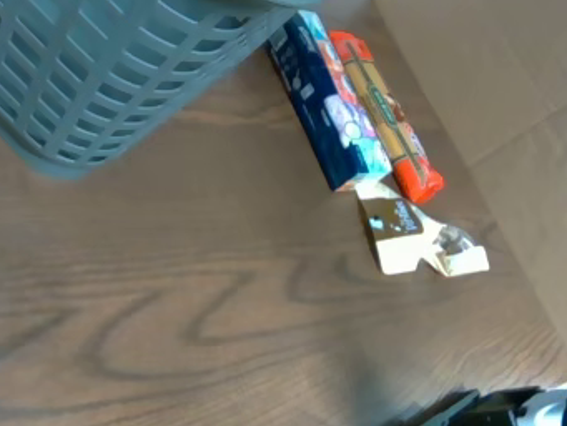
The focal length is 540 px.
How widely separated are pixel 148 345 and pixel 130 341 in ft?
0.053

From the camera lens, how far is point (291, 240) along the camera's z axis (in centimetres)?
61.0

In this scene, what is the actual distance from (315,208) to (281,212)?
6.0cm

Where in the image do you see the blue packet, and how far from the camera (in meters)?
(320,100), 0.708 meters

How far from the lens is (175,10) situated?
285 millimetres

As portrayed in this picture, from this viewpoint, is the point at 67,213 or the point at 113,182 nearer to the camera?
the point at 67,213

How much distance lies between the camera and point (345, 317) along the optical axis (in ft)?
1.999

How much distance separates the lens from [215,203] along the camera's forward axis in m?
0.560

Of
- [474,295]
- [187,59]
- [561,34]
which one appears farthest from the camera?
[561,34]

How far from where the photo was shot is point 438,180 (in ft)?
2.787

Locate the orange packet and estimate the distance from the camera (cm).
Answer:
[388,117], 84.3 cm

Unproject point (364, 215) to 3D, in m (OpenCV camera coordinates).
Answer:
(0.106, 0.004, 0.729)

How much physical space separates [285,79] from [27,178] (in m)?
0.412

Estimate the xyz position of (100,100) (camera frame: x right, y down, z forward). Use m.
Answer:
(-0.122, -0.075, 0.352)

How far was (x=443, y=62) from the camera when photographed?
1.045 m

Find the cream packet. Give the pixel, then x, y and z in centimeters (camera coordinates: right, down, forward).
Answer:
(413, 237), at (16.3, 3.1, 69.9)

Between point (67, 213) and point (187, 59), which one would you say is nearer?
point (187, 59)

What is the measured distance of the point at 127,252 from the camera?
18.17 inches

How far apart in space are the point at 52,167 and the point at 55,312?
0.402ft

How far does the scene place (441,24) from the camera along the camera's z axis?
1.040 meters
